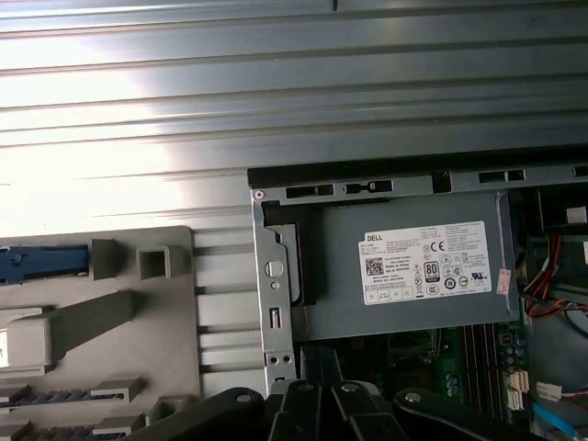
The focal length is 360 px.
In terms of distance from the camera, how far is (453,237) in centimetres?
21.7

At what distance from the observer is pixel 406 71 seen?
38.2 cm

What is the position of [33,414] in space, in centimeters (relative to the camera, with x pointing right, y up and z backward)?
(-25.6, -18.6, -35.3)

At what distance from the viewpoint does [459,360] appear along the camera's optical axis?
0.354m

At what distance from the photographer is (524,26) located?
38.8 cm

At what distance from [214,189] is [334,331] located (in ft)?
0.707

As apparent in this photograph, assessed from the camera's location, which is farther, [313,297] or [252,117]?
[252,117]

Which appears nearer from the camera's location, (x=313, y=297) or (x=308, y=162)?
(x=313, y=297)

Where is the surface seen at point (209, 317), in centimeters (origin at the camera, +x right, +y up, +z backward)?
(-8.5, -9.3, -36.8)

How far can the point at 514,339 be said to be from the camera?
13.94 inches

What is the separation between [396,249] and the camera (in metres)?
0.216

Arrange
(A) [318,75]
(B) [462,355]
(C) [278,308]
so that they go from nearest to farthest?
(C) [278,308] → (B) [462,355] → (A) [318,75]

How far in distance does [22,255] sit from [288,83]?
28.1 centimetres

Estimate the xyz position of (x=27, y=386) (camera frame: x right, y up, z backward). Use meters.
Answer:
(-0.260, -0.157, -0.351)

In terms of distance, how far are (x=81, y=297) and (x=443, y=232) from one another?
13.36 inches

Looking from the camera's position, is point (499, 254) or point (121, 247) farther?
point (121, 247)

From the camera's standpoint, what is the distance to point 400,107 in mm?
381

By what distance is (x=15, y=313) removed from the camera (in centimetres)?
34.7

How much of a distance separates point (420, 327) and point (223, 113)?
28.2 centimetres

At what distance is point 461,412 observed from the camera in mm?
97

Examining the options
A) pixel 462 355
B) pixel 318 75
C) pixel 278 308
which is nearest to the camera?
pixel 278 308

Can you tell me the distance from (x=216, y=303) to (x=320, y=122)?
21.5 cm

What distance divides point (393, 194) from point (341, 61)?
0.233m
